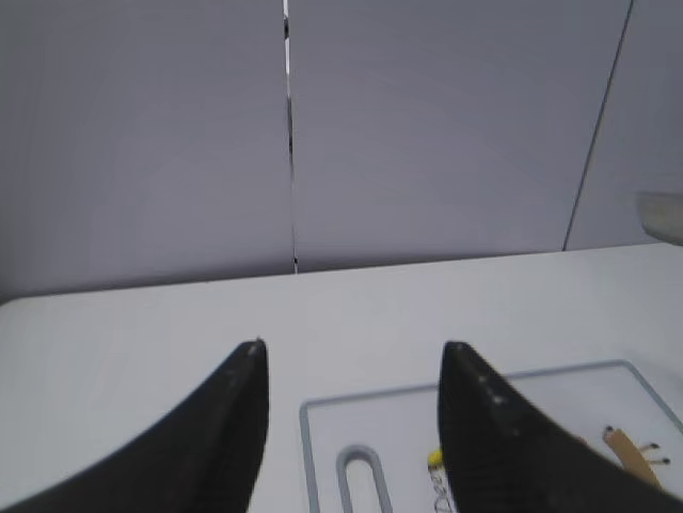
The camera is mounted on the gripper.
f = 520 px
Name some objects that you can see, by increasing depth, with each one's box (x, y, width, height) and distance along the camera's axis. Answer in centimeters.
1. gray U-shaped object: [336, 445, 57, 68], 48.1 cm
2. white tray: [300, 361, 383, 152], 50.4 cm

